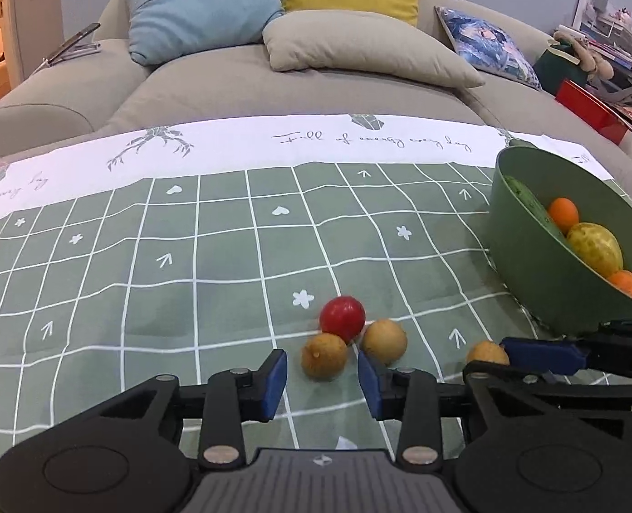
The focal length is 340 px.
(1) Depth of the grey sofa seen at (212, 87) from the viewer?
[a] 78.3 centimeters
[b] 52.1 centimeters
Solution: b
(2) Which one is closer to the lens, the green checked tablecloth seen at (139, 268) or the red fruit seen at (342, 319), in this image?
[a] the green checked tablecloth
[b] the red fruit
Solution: b
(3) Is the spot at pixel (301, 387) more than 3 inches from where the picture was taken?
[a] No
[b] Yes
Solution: b
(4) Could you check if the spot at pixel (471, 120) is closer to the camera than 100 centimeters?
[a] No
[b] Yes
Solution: b
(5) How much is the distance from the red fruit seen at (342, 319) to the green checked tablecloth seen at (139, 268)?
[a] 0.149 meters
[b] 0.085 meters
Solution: a
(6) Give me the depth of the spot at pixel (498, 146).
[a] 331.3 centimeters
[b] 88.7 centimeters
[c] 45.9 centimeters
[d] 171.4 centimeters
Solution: c
